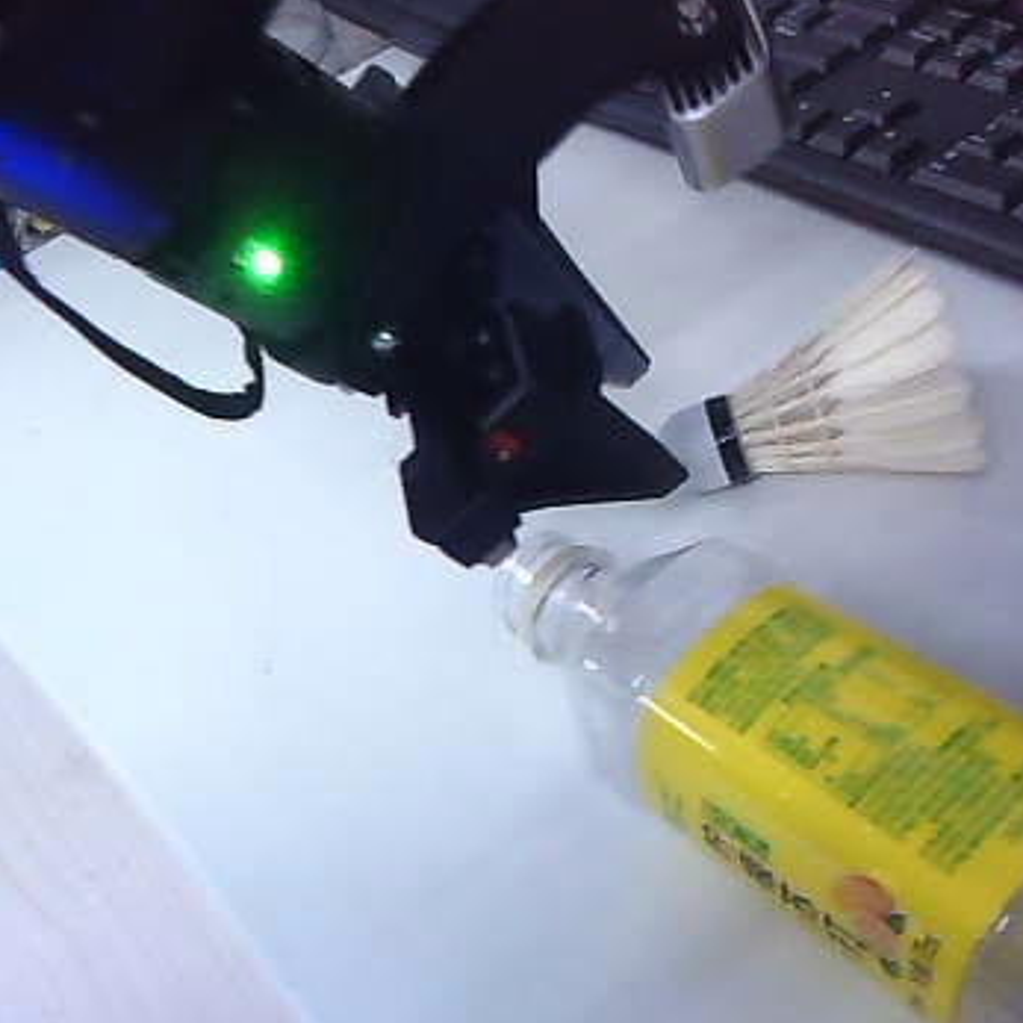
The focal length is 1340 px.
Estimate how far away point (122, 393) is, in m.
0.516
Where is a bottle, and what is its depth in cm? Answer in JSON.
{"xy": [1015, 885], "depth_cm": 24.8}
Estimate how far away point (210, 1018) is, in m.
0.397
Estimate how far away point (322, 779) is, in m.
0.374
